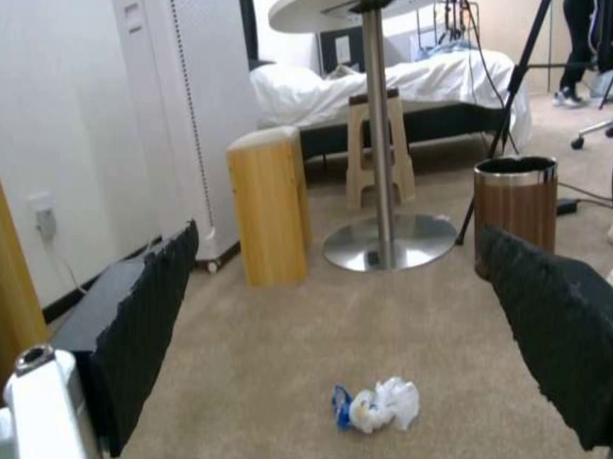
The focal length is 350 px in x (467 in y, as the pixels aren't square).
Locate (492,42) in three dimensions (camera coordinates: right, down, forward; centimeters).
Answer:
(271.5, -205.3, 491.4)

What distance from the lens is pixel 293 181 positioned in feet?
4.254

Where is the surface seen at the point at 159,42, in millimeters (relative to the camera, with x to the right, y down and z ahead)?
(-591, -570, 1393)

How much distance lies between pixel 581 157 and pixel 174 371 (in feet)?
8.214

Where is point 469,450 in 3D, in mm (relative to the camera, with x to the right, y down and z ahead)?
(301, 307, 618)

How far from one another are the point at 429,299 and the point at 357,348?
0.967ft

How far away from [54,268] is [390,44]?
4770mm

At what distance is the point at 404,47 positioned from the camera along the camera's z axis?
4.992 m

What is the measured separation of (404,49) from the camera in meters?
4.996

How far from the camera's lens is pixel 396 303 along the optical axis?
3.572ft

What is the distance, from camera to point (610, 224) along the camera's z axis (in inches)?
50.44

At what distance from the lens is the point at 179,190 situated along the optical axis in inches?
60.58

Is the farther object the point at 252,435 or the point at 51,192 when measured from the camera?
the point at 51,192

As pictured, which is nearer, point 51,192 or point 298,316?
point 298,316

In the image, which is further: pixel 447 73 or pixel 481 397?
pixel 447 73

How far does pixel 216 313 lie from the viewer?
4.132 ft

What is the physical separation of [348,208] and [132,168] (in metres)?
1.238

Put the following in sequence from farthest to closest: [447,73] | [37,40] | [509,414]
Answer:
[447,73], [37,40], [509,414]

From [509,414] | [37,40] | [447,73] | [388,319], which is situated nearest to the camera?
[509,414]

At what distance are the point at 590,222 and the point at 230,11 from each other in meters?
1.747

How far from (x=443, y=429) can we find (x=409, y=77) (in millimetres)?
1958

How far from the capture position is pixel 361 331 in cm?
99.1

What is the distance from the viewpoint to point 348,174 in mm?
2043
